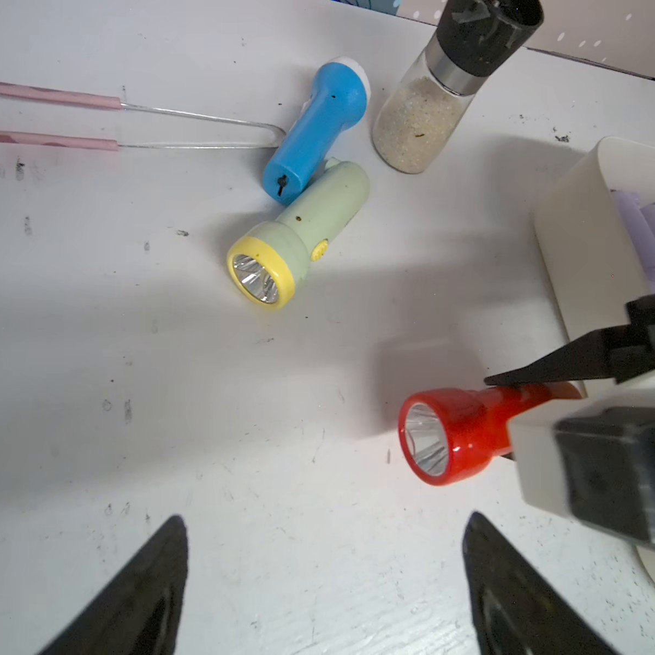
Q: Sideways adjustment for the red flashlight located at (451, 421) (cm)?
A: 6.4 centimeters right
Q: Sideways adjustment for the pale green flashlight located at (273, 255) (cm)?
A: 2.8 centimeters left
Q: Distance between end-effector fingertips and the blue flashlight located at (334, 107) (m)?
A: 0.266 meters
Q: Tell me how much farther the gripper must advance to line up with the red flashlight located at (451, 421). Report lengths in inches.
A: 3.2 inches
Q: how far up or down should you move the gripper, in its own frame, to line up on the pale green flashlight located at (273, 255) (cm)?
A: 2.5 centimeters up
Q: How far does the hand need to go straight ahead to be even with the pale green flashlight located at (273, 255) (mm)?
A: 138 millimeters
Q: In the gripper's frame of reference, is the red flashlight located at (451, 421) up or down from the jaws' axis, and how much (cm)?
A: 3.8 centimeters down
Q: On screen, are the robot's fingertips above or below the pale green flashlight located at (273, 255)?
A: below
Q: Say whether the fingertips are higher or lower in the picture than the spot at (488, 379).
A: lower
